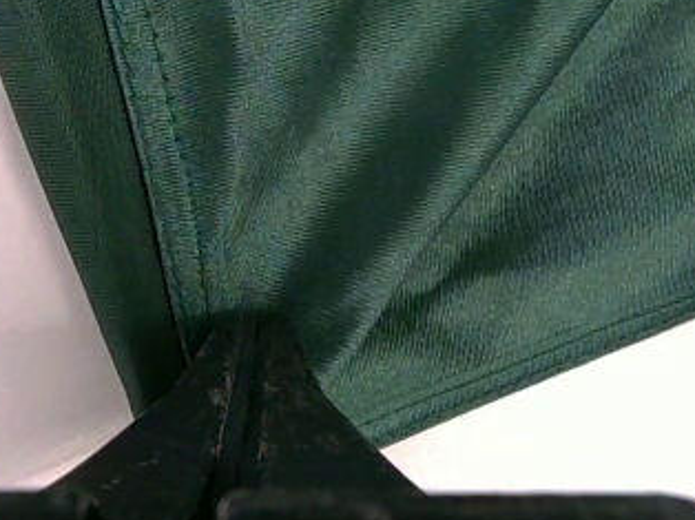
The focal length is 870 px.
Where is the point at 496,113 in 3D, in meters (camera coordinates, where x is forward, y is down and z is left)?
(0.148, -0.025, -0.025)

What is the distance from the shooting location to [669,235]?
0.578 feet

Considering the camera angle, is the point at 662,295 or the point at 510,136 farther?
the point at 662,295

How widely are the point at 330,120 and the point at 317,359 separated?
0.04 meters

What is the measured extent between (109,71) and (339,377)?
0.07 m

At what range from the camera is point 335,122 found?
0.14 metres

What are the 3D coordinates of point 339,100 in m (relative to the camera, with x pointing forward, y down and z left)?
(0.136, -0.025, 0.001)

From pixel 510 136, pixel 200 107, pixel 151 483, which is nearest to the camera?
pixel 151 483

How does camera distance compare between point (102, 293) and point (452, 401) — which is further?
point (452, 401)

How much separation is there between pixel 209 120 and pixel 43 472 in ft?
0.23

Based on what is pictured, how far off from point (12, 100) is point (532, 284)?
10.0 cm

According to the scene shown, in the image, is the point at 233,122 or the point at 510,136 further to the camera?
the point at 510,136

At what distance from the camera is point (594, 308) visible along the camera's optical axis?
7.00 inches

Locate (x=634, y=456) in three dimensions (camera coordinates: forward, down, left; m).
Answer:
(0.210, 0.046, -0.067)

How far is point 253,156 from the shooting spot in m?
0.13

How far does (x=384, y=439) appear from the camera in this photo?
0.17 meters

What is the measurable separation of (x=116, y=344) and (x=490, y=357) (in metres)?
0.07

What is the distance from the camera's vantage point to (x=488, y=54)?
0.469ft

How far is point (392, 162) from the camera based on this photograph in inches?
5.67

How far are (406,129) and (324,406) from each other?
0.06 m

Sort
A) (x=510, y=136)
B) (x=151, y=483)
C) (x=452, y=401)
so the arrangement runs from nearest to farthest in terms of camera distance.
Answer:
(x=151, y=483) → (x=510, y=136) → (x=452, y=401)

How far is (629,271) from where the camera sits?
0.18 meters

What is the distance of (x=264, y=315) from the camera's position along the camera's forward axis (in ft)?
0.48
